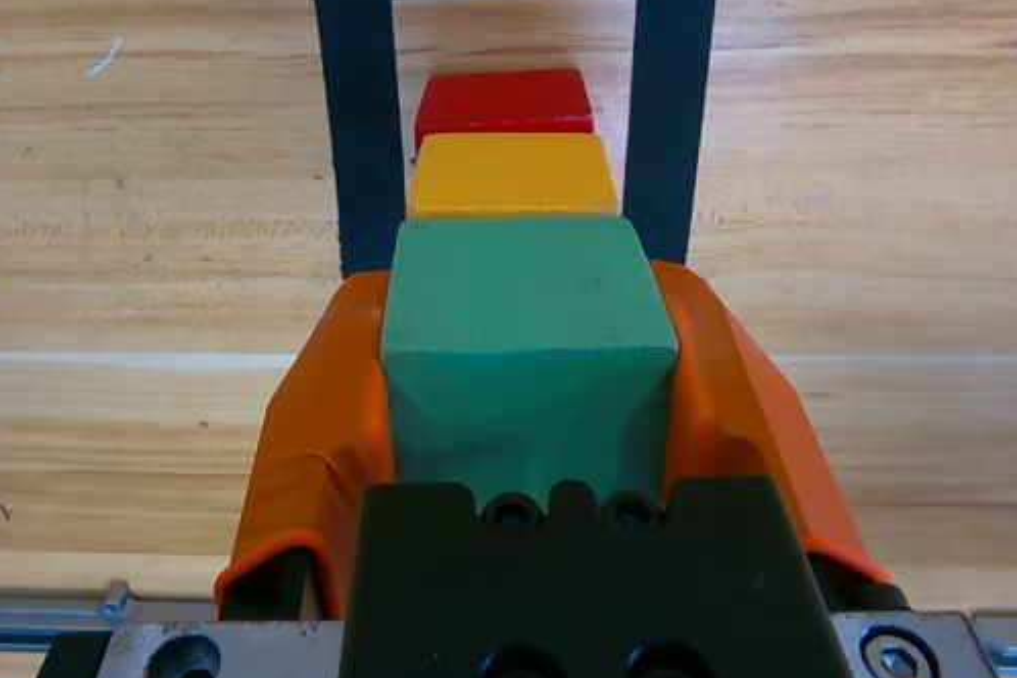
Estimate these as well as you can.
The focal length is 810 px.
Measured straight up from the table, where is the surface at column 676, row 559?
About 15.9 centimeters
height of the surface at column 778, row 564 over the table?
About 15.9 centimeters
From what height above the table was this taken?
About 21.2 centimeters
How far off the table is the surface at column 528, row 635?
About 16.7 centimeters
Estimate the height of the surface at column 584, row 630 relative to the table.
About 16.6 centimeters
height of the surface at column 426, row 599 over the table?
About 16.4 centimeters
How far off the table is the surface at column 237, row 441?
About 0.0 centimeters
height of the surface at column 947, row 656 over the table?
About 16.1 centimeters
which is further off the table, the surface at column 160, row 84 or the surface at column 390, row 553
The surface at column 390, row 553
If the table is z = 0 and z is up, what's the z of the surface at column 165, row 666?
About 16.3 centimeters
